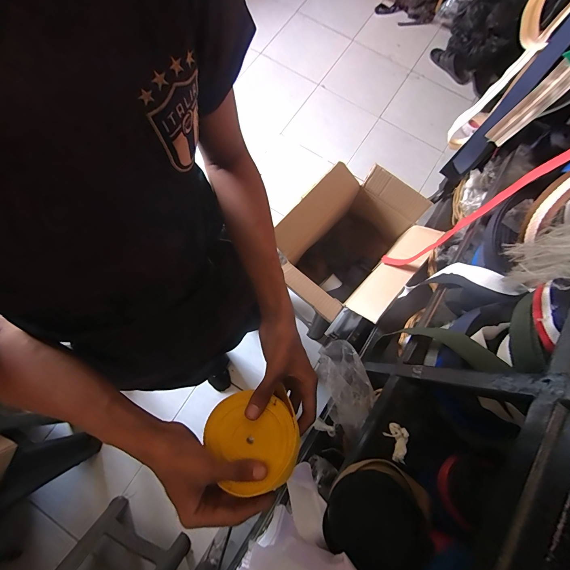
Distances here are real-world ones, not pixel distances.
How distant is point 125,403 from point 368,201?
750 mm

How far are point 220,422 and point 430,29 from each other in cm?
229.0

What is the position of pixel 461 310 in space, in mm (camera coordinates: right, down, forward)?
(252, 37, 423)

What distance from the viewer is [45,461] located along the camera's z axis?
3.194 ft

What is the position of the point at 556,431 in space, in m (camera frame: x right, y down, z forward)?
(0.162, 0.087, 0.177)

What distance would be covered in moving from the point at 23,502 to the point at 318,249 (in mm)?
1487

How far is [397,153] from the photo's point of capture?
162.2cm

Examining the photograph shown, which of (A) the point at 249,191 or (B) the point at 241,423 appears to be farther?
(A) the point at 249,191

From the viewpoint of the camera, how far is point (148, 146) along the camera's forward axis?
0.223 m

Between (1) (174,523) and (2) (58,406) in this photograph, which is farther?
(1) (174,523)

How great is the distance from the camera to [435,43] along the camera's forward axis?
168.2 centimetres

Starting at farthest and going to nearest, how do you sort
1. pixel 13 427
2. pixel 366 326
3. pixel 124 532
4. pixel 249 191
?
pixel 124 532
pixel 13 427
pixel 366 326
pixel 249 191

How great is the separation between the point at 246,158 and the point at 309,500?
45.9 centimetres

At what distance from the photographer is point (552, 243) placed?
0.238 metres

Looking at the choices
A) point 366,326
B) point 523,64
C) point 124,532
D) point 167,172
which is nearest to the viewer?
point 167,172

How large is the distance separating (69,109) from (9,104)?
29mm

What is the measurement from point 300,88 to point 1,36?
1872 millimetres

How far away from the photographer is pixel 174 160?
0.248 metres

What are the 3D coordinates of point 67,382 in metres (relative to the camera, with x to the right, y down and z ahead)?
(-0.237, 0.107, 0.323)

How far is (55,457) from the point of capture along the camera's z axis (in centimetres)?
100.6

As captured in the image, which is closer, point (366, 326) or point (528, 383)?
point (528, 383)

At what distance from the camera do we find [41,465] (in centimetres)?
95.9

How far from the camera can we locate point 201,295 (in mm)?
401
